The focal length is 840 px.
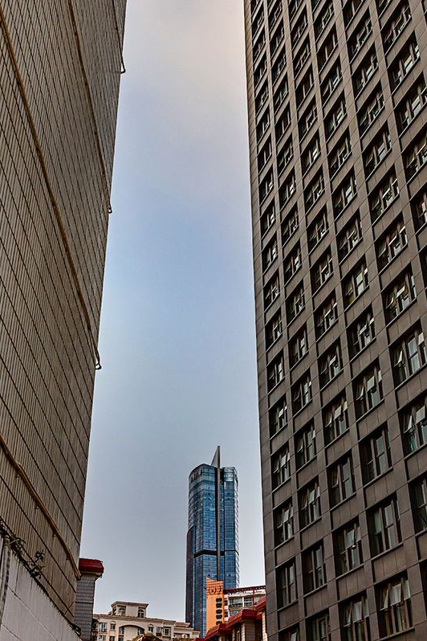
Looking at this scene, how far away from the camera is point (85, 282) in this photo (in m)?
51.9

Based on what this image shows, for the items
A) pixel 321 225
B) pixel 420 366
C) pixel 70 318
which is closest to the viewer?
pixel 420 366

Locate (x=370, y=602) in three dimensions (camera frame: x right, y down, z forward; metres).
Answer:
(7.47, 13.42, 40.25)

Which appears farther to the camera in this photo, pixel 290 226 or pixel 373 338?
pixel 290 226

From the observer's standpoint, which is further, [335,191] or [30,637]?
[335,191]

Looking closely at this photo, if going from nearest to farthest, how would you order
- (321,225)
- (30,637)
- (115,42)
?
(30,637) → (321,225) → (115,42)

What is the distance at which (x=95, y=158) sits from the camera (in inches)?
2207

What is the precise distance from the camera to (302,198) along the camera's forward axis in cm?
5826

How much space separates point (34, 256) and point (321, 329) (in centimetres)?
2130

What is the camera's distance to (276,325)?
60.7m

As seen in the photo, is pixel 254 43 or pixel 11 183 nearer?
pixel 11 183

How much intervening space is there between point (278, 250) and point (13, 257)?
31.2m

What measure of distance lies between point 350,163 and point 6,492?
1181 inches

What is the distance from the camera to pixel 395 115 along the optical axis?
4576 cm

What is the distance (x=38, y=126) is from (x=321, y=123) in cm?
2441

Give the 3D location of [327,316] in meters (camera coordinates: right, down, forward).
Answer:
(7.03, -0.28, 51.74)

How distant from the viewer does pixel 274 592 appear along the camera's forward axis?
53.2 meters

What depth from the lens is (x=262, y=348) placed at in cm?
6234

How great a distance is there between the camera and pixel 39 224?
3830 centimetres

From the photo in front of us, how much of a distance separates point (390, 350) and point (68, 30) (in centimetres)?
2482

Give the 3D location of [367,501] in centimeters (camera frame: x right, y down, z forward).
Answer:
(769, 905, 4213)

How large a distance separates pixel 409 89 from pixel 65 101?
61.1ft

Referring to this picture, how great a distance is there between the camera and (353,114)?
51298mm
